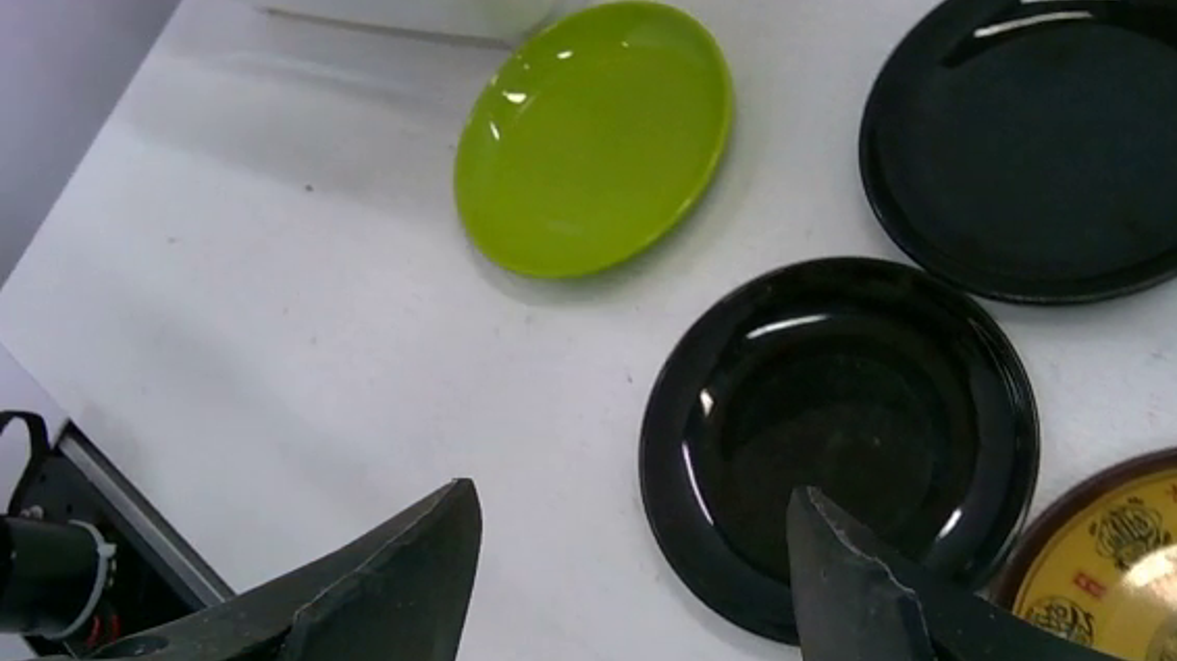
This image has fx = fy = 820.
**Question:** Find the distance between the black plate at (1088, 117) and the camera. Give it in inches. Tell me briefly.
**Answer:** 12.1 inches or so.

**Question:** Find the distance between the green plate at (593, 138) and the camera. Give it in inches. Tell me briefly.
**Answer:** 16.0 inches or so.

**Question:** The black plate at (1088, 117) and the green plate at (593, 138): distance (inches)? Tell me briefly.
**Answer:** Just about 8.8 inches.

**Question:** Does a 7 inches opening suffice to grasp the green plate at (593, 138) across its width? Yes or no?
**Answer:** yes

